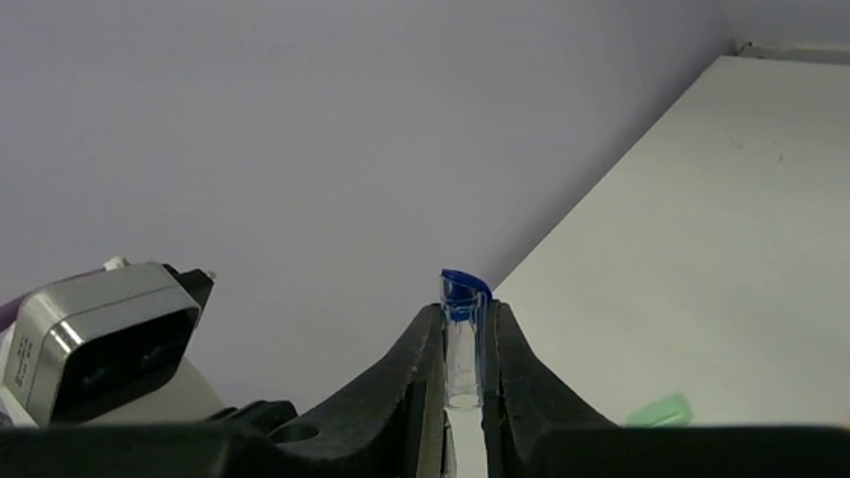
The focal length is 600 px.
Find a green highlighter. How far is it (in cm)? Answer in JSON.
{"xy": [670, 411], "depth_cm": 44.4}
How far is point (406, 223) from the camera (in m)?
0.632
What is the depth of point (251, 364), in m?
0.599
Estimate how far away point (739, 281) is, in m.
0.503
